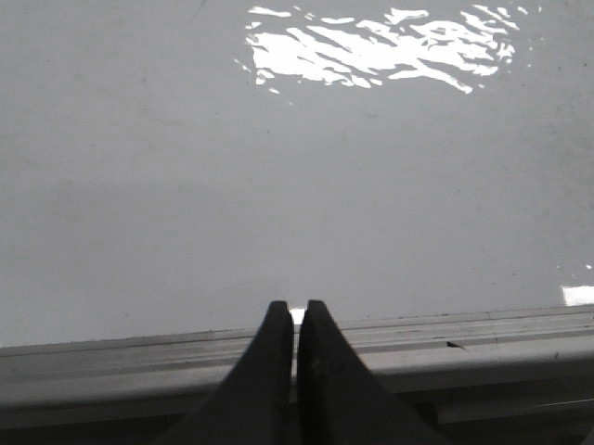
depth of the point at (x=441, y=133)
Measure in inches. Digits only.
7.6
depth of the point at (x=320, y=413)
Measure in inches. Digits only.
2.9
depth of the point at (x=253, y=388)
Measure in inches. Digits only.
2.9
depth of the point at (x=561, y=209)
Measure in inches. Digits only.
7.6
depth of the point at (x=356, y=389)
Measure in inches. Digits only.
3.0
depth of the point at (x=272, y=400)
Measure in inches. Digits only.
2.8
